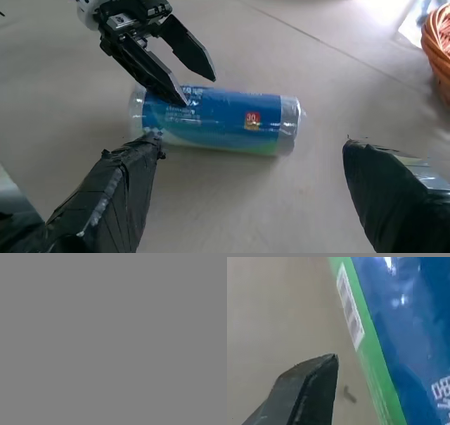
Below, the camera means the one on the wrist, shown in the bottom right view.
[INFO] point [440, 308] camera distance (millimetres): 104
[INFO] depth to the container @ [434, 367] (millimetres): 98
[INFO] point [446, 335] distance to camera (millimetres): 100
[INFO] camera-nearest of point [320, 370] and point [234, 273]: point [320, 370]
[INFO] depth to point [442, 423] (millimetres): 92
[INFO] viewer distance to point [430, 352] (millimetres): 100
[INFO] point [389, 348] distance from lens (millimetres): 108
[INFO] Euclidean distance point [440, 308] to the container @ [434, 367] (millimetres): 19
